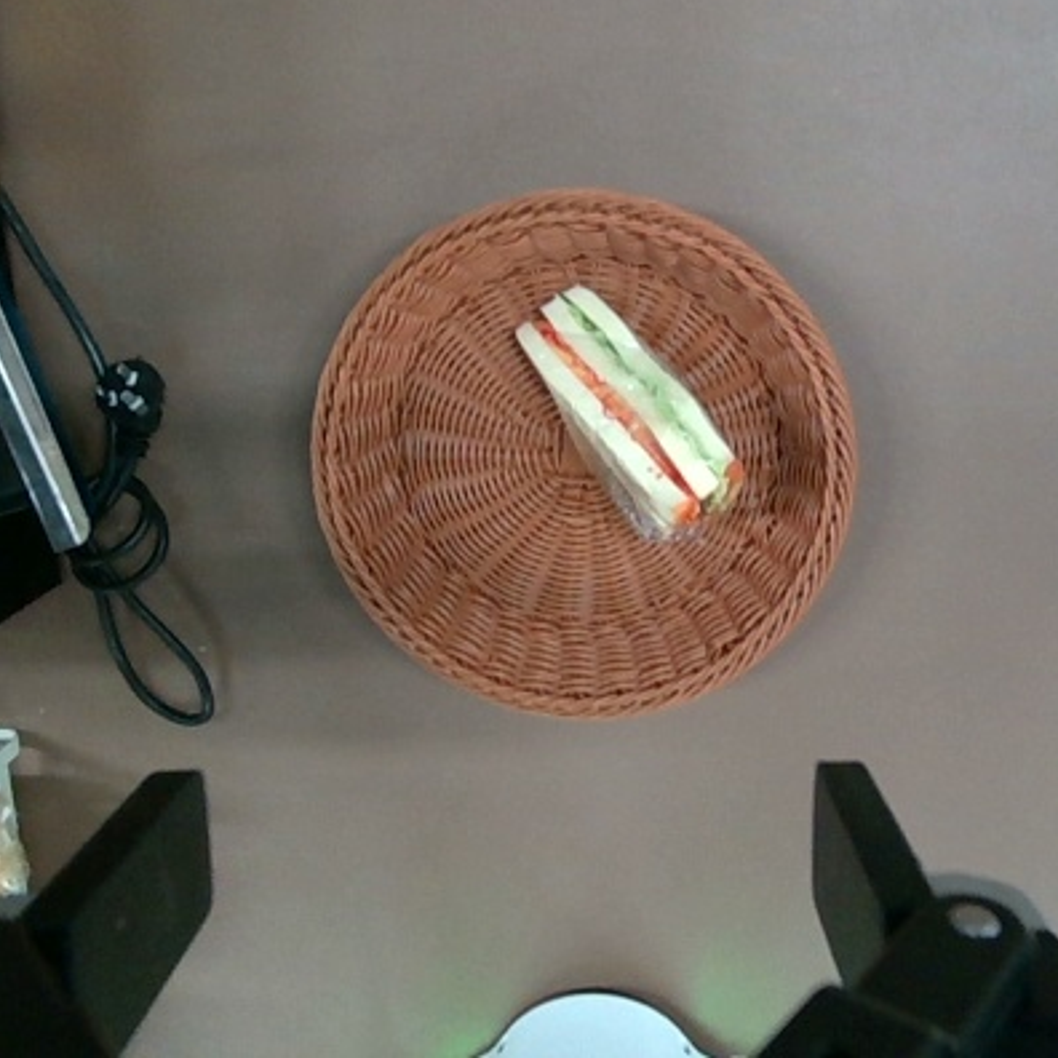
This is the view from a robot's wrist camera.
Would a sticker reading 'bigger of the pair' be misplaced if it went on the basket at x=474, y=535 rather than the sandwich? no
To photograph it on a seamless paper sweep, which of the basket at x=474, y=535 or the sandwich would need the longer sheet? the basket
